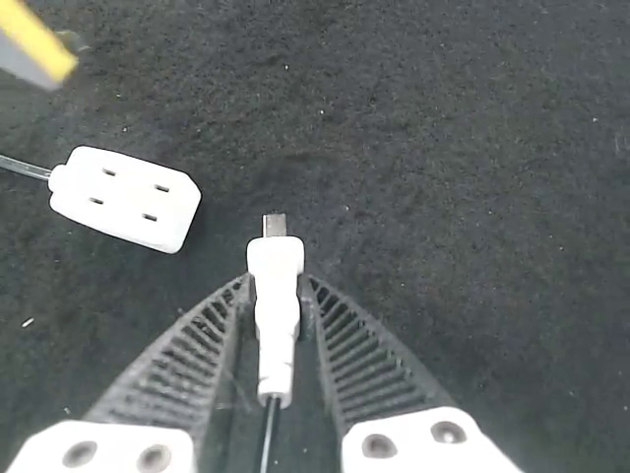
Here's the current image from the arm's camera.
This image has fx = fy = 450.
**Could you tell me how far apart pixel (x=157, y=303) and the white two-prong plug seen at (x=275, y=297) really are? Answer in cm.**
The actual distance between pixel (x=157, y=303) and the white two-prong plug seen at (x=275, y=297) is close to 7.8 cm.

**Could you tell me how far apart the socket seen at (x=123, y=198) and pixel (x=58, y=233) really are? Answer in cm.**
The actual distance between the socket seen at (x=123, y=198) and pixel (x=58, y=233) is close to 4.0 cm.

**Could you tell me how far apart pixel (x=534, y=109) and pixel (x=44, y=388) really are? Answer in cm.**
The actual distance between pixel (x=534, y=109) and pixel (x=44, y=388) is close to 23.3 cm.

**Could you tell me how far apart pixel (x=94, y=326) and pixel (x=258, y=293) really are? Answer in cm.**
The actual distance between pixel (x=94, y=326) and pixel (x=258, y=293) is close to 9.2 cm.

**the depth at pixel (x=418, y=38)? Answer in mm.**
Pixel (x=418, y=38) sits 211 mm from the camera.

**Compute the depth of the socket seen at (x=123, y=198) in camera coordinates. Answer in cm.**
The socket seen at (x=123, y=198) sits 17.0 cm from the camera.

